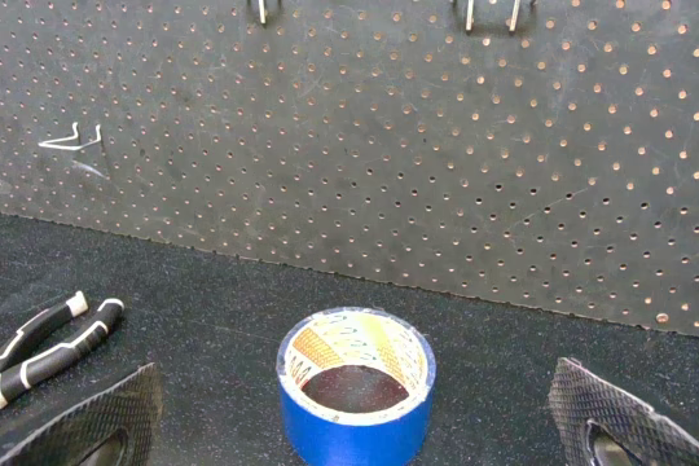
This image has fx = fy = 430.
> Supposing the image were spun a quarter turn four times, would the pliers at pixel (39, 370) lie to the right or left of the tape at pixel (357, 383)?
Left
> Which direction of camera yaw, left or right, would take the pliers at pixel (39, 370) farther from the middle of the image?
Right
